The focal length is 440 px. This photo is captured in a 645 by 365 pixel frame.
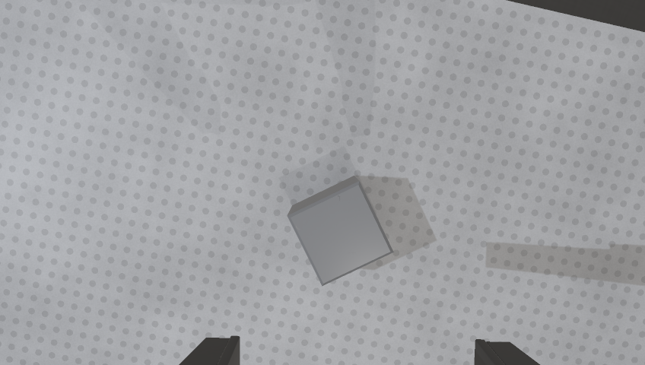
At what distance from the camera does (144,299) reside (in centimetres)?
27.1

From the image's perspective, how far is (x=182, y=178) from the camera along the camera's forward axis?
264 millimetres

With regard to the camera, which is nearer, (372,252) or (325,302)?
(372,252)

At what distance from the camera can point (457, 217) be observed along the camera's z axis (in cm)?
26.6

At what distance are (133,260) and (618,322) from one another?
300mm

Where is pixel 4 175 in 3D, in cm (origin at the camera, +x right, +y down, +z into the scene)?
(-19.0, -0.4, 26.4)

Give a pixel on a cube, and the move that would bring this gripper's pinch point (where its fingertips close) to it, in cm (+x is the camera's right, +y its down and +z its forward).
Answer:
[339, 230], offset (0.0, -2.3, 11.0)

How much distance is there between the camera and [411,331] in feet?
0.892

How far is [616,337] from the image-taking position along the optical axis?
272 millimetres

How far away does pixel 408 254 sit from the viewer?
0.268m

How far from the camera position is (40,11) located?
0.838 feet

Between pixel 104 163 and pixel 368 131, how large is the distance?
0.521 feet

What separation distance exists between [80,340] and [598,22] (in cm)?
36.4

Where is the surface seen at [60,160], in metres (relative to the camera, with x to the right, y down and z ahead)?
(-0.157, -0.013, 0.263)

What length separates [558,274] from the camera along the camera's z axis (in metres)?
0.269

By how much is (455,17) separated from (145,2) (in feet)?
0.590
